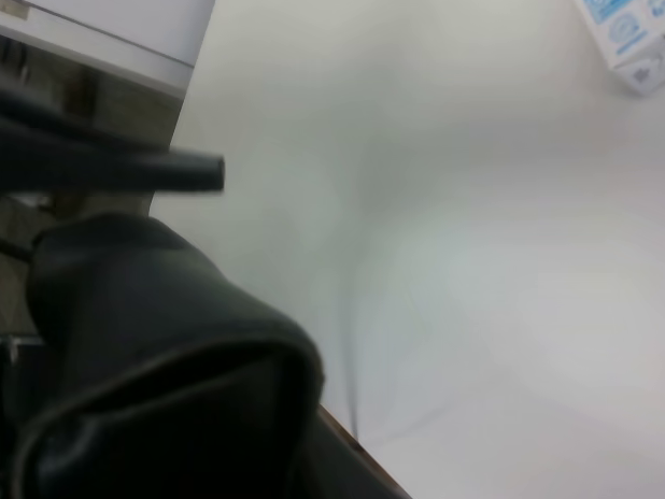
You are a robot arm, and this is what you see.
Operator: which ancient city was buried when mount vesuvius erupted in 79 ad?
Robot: pompeii was buried by the eruption, along with nearby towns like herculaneum.
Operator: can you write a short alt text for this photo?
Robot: a blurry wrist-camera view of black gripper parts over a mostly bare white surface, with a blue and white carton in the corner.
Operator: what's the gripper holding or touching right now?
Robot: nothing that i can see
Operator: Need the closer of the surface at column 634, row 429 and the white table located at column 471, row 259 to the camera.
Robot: That's the surface at column 634, row 429.
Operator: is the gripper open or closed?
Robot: it looks open, with a gap between the dark parts on the left, though the blur makes it hard to be sure.
